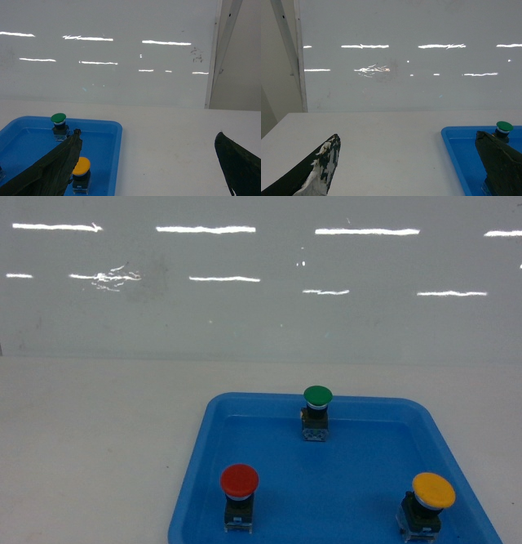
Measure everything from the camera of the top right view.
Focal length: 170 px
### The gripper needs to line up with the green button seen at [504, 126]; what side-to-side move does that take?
11 inches right.

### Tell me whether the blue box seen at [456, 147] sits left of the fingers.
No.

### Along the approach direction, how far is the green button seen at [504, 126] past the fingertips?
10 inches.

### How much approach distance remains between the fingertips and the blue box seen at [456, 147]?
10 inches.

